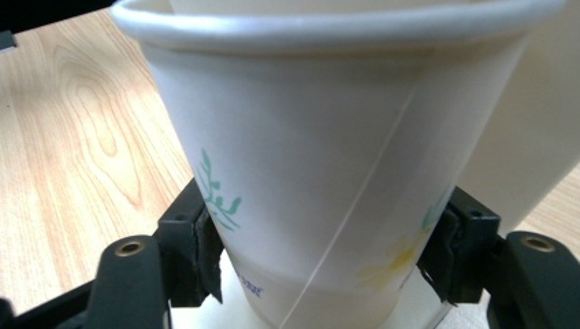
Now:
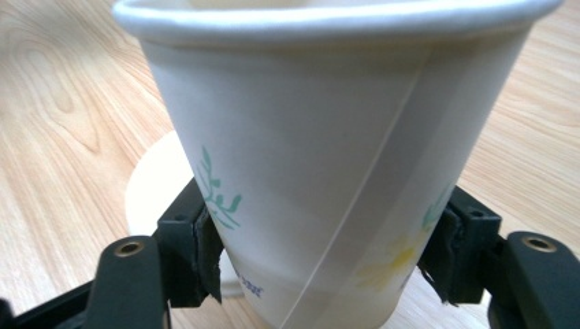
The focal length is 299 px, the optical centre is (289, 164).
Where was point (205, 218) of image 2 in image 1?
on the gripper
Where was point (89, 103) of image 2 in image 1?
[133, 145]
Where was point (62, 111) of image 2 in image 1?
[106, 155]
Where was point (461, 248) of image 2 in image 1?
on the gripper
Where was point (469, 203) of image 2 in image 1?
on the gripper
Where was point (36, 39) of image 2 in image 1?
[86, 73]
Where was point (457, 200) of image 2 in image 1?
on the gripper
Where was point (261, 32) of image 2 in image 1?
moved
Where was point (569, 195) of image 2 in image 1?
out of view
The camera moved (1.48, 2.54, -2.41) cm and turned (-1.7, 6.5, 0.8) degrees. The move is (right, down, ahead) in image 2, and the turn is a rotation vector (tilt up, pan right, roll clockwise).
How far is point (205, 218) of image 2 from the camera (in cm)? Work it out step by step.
In image 1: it moves with the camera, so can't triangulate
Estimated depth ≈ 7.4 cm
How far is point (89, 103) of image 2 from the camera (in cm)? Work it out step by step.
In image 1: (133, 145)
Lens distortion: small
Without the rotation = (133, 145) rotated by (1.7, -6.5, -0.8) degrees = (86, 137)
Disparity in y = 137 - 103 = 34 px
Pixels from centre = 137 - 164 = -27 px
Depth = (focal length · move down - pixels from centre · move ahead) / disparity = (299 · 2.54 - (-27) · (-2.41)) / 34 = (759.46 - 65.07) / 34 = 694.39 / 34 = 20.4 cm
